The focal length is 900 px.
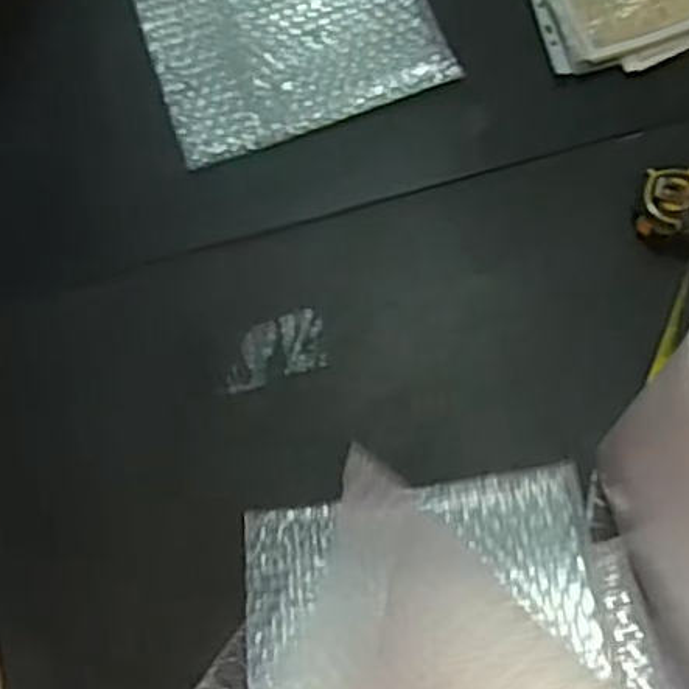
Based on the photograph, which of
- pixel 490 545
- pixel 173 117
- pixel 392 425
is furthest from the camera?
pixel 173 117

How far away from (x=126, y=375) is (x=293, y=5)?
34.2 cm

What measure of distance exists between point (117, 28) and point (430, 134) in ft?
0.948

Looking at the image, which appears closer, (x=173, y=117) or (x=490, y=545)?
(x=490, y=545)

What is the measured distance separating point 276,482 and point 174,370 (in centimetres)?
11.7

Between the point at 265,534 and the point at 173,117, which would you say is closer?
the point at 265,534

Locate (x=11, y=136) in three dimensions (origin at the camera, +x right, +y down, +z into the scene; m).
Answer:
(-0.274, -0.171, 0.802)

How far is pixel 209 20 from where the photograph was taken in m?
0.793

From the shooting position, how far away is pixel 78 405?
68.4cm

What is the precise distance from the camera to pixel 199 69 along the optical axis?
774 mm

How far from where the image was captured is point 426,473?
630mm

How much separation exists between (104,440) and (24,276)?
154 mm

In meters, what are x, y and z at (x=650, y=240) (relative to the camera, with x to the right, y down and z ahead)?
(0.235, -0.078, 0.674)

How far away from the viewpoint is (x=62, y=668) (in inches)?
25.01

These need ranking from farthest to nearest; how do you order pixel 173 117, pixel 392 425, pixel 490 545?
1. pixel 173 117
2. pixel 392 425
3. pixel 490 545

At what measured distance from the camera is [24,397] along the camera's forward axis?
0.682 m

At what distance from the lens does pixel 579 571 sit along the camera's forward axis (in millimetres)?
560

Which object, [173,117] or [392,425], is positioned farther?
[173,117]

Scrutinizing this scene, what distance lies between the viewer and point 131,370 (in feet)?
2.294

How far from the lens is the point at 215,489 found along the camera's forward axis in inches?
26.41

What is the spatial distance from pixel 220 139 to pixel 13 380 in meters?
0.246

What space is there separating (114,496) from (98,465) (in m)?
0.025

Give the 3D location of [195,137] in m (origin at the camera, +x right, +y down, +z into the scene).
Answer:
(-0.115, -0.162, 0.748)
